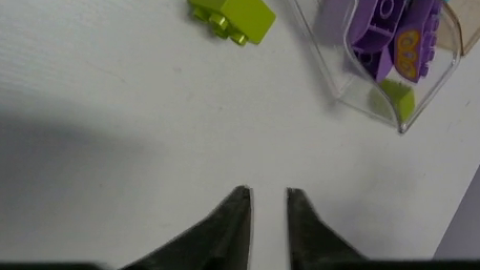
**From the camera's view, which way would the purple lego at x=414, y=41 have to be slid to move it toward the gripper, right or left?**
left

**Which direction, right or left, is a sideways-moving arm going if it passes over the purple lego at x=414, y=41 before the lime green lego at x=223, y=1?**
left

